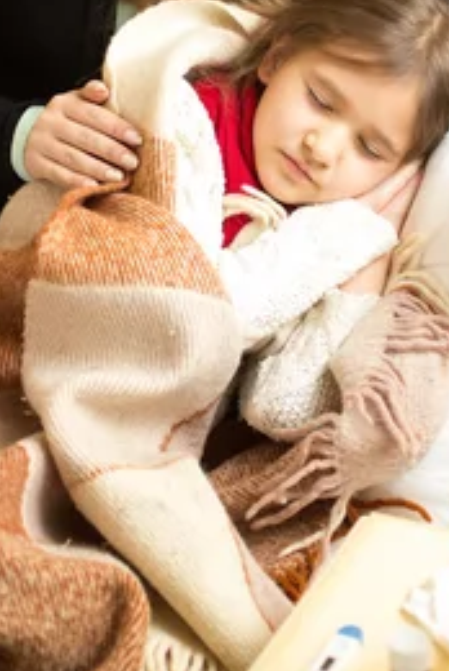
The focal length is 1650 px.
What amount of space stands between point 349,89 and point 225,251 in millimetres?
187

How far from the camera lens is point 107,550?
127 centimetres

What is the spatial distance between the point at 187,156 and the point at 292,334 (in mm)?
179

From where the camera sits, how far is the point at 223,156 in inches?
58.2

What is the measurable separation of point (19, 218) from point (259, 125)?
0.23m

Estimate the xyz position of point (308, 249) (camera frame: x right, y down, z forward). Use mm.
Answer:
(72, -74, 1413)

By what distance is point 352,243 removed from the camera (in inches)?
56.4

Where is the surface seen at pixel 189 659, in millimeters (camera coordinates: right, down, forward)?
(-25, 233, 1202)

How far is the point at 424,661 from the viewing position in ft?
3.21

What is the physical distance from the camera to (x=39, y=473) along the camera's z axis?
1.27 metres

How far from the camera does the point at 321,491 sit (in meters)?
1.32

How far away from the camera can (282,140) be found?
4.77ft

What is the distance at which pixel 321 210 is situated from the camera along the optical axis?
145 centimetres

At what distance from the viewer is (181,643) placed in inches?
47.6

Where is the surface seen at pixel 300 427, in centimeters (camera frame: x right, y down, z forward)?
(6, 7, 135)

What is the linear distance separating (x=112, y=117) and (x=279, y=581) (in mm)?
422

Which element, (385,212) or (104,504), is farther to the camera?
(385,212)

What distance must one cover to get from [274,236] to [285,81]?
6.0 inches

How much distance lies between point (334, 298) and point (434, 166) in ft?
0.57
